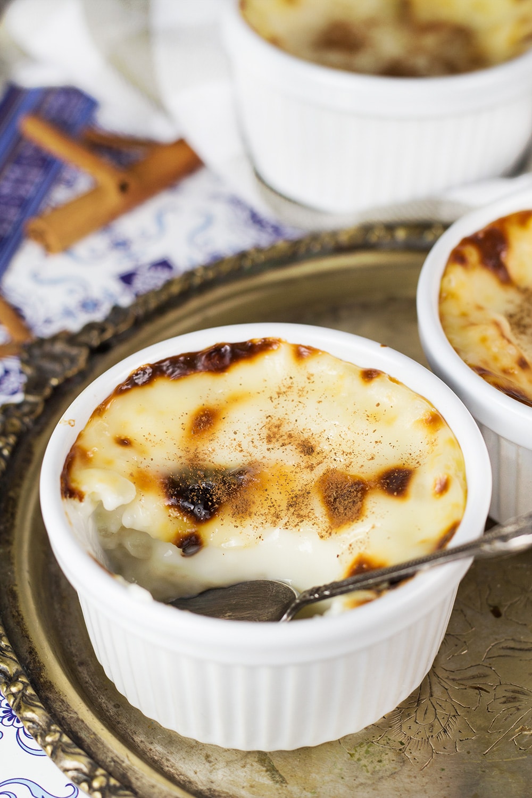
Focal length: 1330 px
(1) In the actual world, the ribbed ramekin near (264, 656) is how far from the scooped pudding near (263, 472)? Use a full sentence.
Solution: A string stretched from the ribbed ramekin near (264, 656) to the scooped pudding near (263, 472) would measure 2.2 inches.
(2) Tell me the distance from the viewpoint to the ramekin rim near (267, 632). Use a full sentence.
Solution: The estimated depth of the ramekin rim near (267, 632) from the camera is 9.9 inches.
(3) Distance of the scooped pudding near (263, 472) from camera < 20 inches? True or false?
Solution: true
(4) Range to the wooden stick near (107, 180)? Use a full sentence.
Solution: From the viewpoint of this photo, the wooden stick near (107, 180) is 16.6 inches away.
